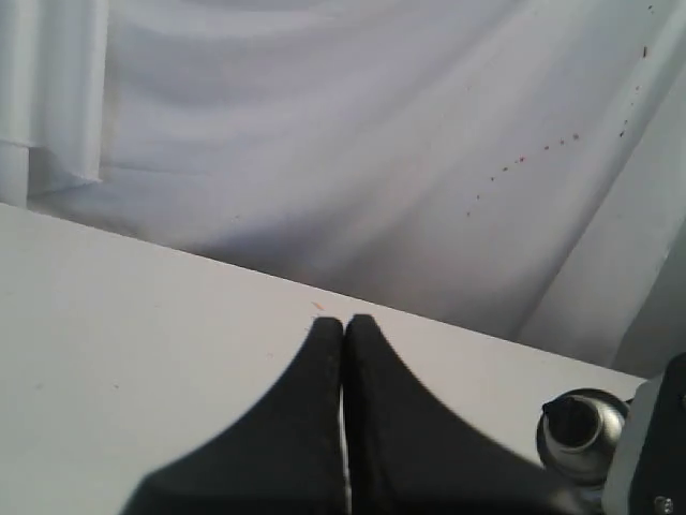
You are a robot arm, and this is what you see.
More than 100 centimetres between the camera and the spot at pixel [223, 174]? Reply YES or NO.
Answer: NO
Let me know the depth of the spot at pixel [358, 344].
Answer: The spot at pixel [358, 344] sits 10.0 centimetres from the camera.
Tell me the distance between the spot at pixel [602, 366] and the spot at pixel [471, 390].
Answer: The estimated distance from the spot at pixel [471, 390] to the spot at pixel [602, 366] is 42.8 centimetres.
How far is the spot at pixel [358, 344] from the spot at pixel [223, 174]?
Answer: Going straight from the spot at pixel [358, 344] to the spot at pixel [223, 174] covers 75.3 centimetres.
